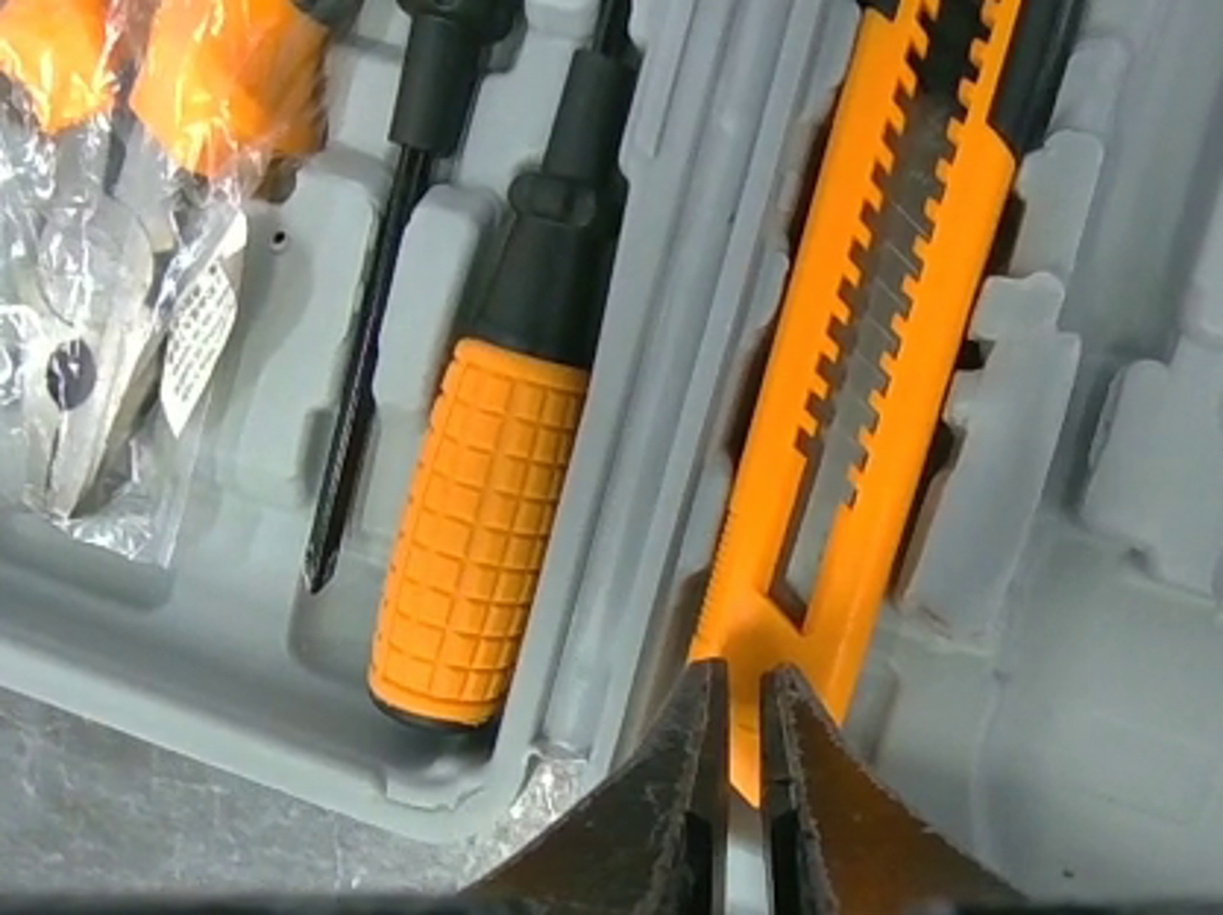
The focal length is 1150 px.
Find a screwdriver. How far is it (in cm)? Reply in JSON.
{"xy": [505, 417], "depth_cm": 15.6}
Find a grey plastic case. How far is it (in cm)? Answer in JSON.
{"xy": [1177, 661], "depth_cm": 16.3}
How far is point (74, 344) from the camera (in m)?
0.17
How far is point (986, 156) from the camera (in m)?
0.14
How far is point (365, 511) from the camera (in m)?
0.17
